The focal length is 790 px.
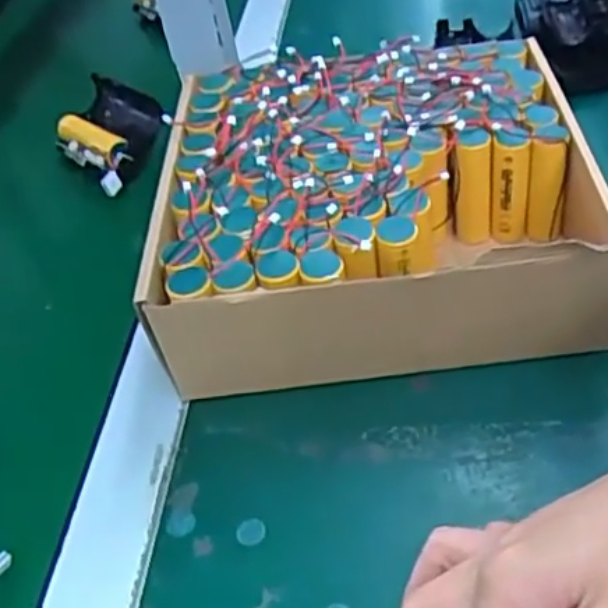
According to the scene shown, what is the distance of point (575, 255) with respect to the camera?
1.194 feet

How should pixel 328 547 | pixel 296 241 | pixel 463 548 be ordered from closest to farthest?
pixel 463 548
pixel 328 547
pixel 296 241

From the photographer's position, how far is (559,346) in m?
0.41

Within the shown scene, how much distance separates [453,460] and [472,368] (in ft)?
0.20

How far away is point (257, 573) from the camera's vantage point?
0.36 m

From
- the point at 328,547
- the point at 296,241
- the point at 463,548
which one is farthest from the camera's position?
the point at 296,241

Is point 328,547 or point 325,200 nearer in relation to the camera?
point 328,547

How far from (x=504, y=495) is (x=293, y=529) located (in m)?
0.10

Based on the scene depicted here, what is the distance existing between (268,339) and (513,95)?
8.53 inches

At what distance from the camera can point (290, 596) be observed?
0.35m

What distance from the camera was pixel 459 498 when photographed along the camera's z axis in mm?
370

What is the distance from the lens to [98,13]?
4.431 ft

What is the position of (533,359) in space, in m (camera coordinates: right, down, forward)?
(0.125, 0.030, 0.418)

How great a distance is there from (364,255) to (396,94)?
14.7 centimetres

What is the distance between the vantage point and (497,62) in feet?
1.65

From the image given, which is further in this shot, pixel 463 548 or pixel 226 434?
pixel 226 434

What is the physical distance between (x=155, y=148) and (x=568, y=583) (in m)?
0.46

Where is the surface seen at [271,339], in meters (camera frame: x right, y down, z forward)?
(-0.015, 0.018, 0.400)

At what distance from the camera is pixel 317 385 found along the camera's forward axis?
431 mm

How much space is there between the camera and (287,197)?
1.390 ft

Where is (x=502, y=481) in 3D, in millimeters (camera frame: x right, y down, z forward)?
(95, 85, 369)

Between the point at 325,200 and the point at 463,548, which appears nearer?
the point at 463,548

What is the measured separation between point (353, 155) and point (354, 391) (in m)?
0.13
